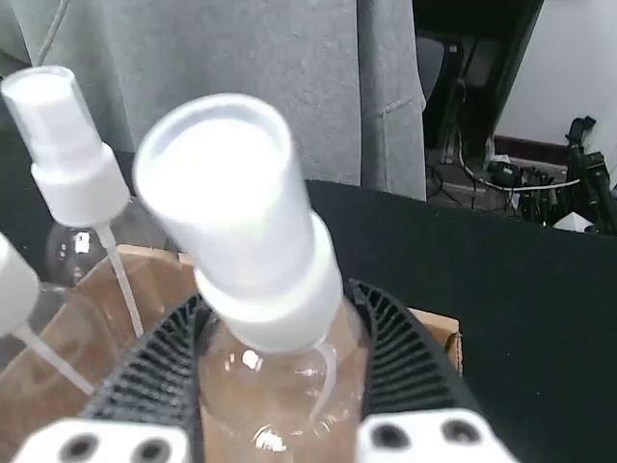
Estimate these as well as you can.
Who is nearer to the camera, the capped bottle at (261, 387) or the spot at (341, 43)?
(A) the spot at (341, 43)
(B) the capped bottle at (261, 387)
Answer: B
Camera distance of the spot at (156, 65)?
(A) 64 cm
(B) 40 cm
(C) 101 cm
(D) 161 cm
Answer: B
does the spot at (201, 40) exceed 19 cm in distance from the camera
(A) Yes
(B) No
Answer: A
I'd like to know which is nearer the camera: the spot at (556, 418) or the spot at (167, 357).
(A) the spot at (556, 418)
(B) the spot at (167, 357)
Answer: B
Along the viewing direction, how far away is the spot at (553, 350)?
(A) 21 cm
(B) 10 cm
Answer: A
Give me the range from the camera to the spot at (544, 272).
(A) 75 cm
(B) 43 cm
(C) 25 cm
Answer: C
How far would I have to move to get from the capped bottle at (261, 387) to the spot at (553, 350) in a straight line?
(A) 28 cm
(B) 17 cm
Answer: B
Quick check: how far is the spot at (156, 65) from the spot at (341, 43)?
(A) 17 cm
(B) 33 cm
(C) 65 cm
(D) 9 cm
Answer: A
